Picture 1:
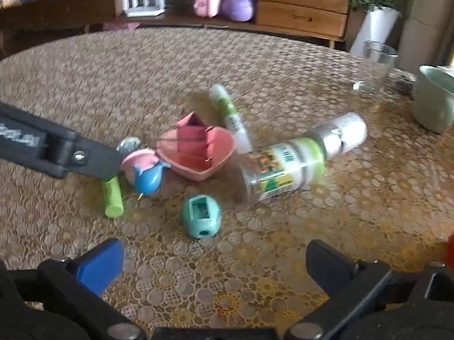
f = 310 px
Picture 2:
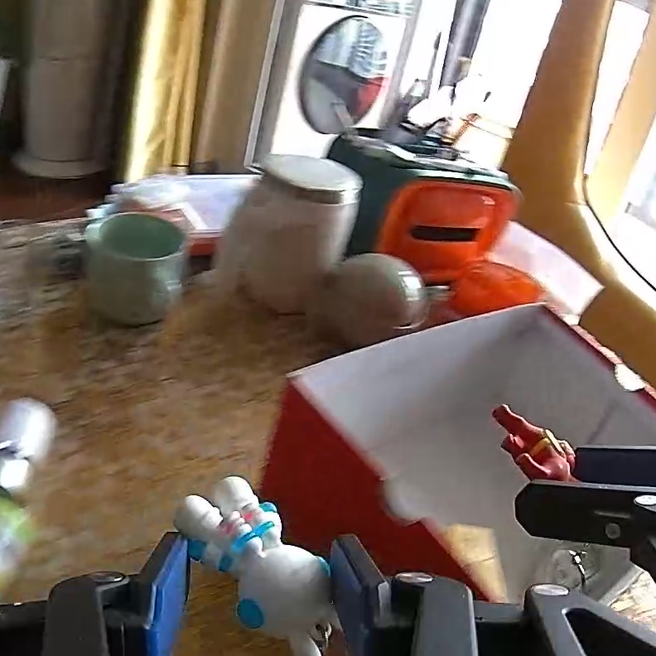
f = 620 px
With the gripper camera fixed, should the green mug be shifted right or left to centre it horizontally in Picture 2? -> Right
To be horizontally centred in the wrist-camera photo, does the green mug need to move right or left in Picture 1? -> Left
